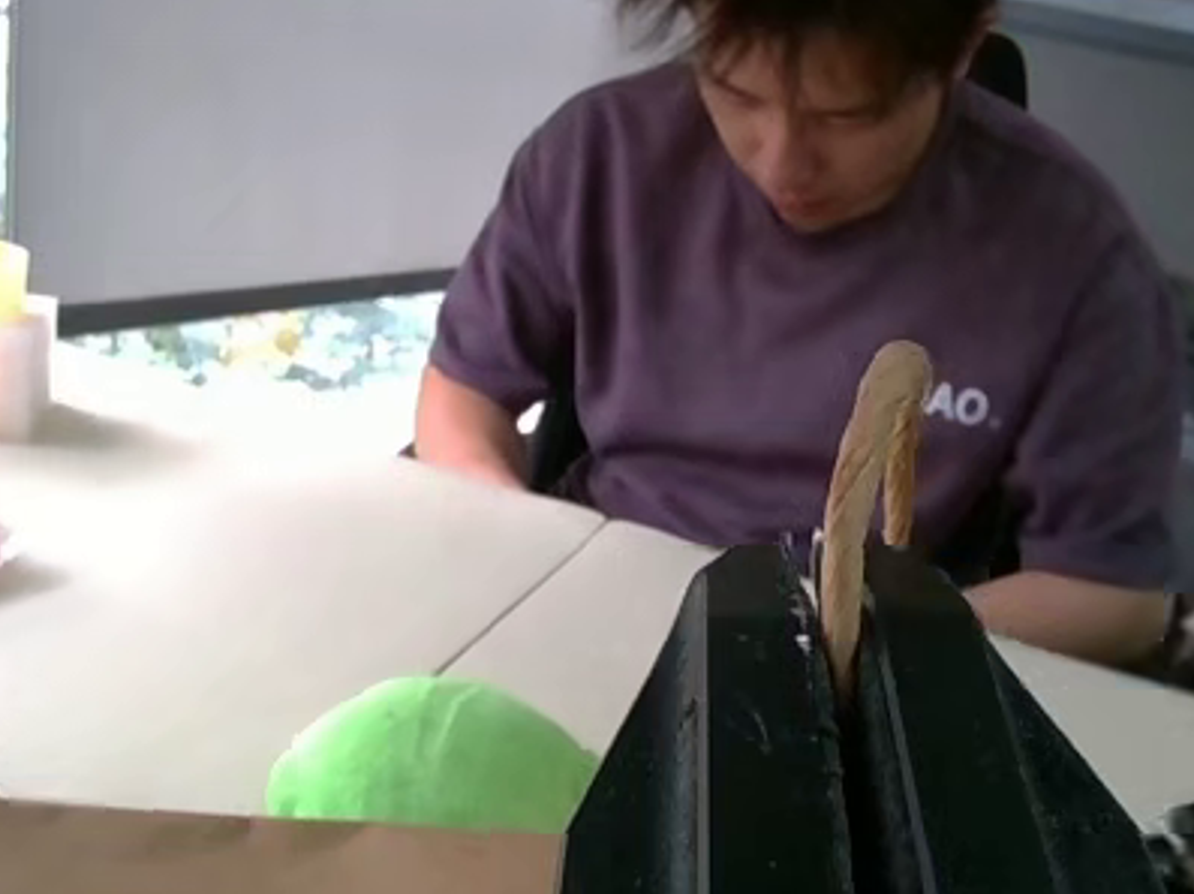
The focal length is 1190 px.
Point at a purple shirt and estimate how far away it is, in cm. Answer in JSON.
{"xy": [633, 269], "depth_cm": 85.7}
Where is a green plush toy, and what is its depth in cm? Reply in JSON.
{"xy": [425, 751], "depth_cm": 33.3}
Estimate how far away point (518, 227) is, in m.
0.918
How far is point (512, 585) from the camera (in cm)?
57.4
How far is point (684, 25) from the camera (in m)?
0.644
